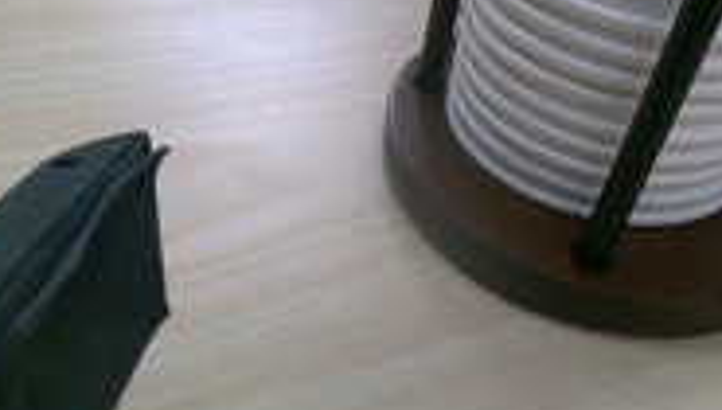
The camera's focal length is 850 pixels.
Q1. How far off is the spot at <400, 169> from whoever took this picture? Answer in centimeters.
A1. Maybe 18.8 cm.

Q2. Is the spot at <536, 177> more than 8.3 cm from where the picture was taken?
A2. yes

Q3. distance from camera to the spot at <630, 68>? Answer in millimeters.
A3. Roughly 152 mm.

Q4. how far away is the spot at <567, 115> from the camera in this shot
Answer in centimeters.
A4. Looks like 16.2 cm.

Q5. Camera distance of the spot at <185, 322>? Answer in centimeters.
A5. About 16.2 cm.

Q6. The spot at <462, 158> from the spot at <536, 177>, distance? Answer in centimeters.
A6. roughly 2.0 cm

